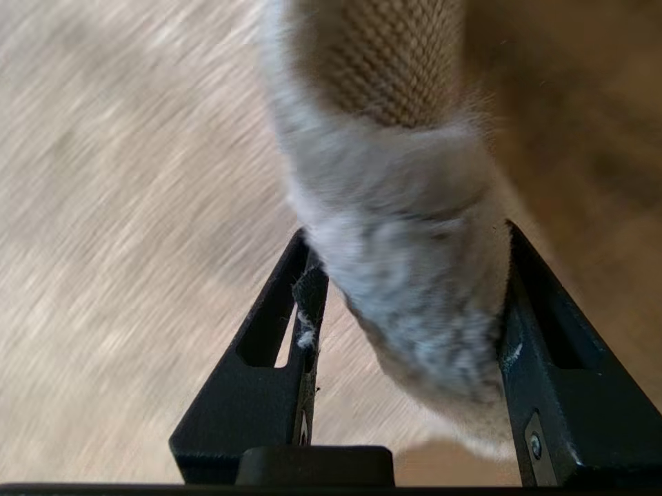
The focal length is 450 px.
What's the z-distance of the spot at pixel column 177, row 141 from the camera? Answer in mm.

I'd estimate 174 mm.

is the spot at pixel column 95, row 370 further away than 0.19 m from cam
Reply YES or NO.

YES.

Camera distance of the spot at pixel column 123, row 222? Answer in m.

Maybe 0.202 m.

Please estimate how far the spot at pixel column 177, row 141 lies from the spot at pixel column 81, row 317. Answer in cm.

Somewhere around 12.9 cm.

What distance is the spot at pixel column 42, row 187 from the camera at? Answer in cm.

It's 19.2 cm away.

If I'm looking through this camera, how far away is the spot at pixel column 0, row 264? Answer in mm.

It's about 223 mm away.

